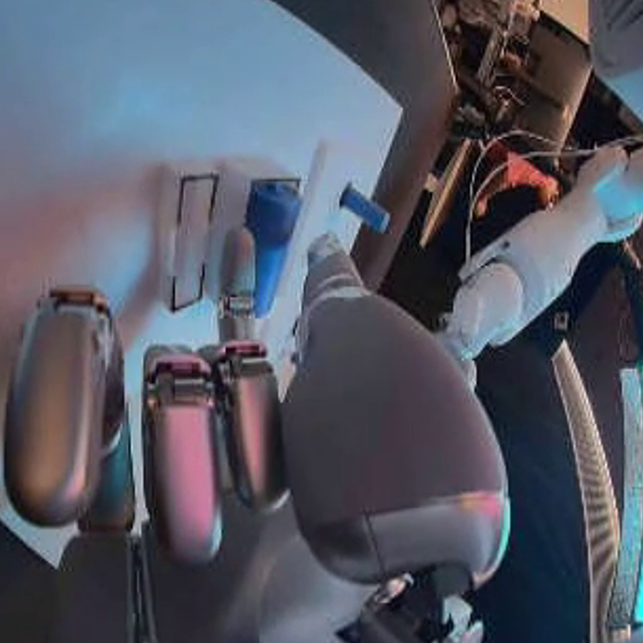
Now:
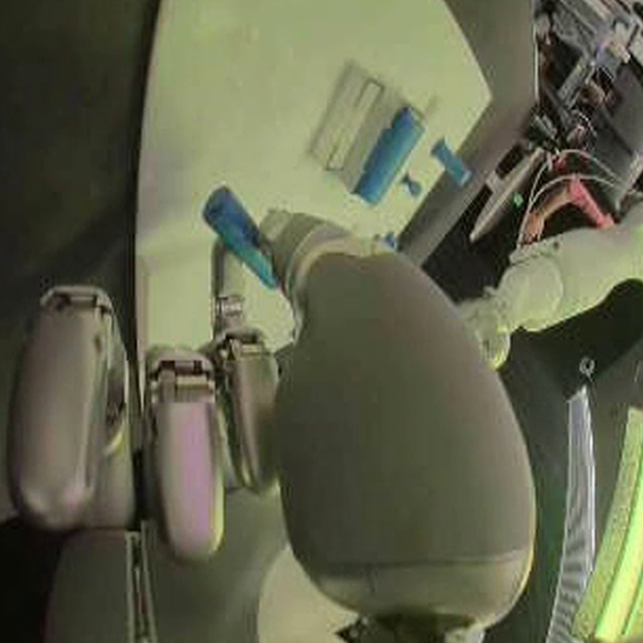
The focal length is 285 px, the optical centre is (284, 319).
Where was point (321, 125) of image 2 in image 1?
[152, 262]
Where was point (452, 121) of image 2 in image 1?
[355, 161]
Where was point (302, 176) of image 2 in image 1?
[155, 325]
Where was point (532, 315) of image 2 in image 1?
[496, 329]
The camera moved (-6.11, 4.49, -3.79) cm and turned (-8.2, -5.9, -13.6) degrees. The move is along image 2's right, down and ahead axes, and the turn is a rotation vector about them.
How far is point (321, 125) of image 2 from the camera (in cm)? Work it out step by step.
In image 1: (152, 262)
Lens distortion: too large to triangulate
Estimated depth ≈ 15.8 cm
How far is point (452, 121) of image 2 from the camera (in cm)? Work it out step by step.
In image 1: (355, 161)
Lens distortion: too large to triangulate
Estimated depth ≈ 24.7 cm
